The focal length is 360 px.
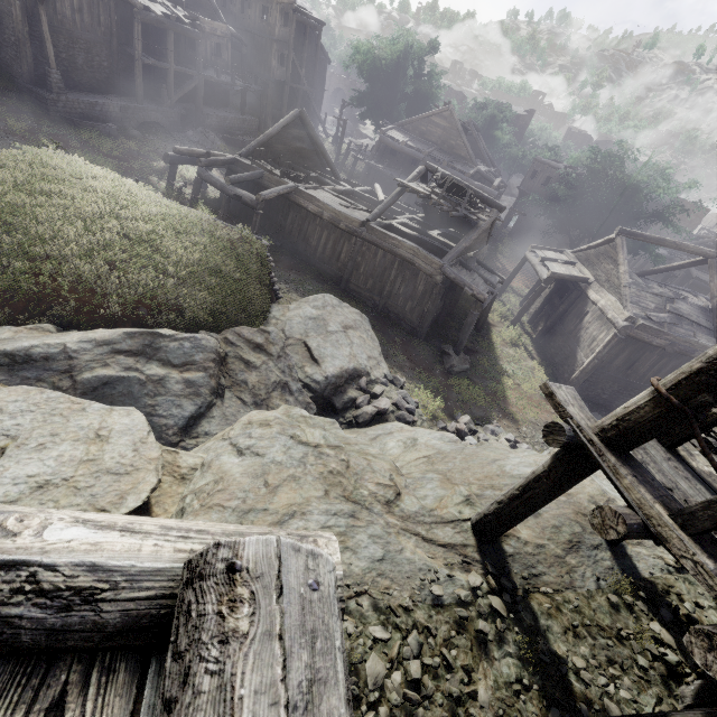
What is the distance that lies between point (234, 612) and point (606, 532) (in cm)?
359

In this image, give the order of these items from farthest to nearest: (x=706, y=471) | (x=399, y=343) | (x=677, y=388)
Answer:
(x=399, y=343) → (x=706, y=471) → (x=677, y=388)

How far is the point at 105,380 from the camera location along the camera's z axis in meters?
7.38

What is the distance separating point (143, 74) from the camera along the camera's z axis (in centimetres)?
2536

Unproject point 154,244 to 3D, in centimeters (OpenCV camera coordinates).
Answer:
(-589, -328, 1034)

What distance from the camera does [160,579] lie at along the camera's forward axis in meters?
1.15

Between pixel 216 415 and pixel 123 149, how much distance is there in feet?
73.0

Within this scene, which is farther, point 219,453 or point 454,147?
point 454,147

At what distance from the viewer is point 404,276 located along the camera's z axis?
57.7 feet

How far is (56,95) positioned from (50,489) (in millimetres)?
26778

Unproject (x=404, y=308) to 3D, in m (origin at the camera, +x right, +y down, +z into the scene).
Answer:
(2.35, -2.52, 18.09)

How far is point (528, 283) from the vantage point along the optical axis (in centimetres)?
3231

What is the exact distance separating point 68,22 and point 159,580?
32548 mm

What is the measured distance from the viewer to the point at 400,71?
38875mm

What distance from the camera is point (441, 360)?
17141 millimetres

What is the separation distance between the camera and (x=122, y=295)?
9070mm

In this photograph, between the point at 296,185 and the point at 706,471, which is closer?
the point at 706,471

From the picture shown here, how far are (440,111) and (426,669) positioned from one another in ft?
123

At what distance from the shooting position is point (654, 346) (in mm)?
17344

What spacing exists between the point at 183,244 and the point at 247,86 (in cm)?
2758

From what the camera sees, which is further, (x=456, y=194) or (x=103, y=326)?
(x=456, y=194)

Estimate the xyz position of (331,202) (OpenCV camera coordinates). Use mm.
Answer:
(-1480, -8426, 19328)

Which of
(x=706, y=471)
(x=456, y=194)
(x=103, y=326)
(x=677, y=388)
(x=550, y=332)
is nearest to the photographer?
(x=677, y=388)
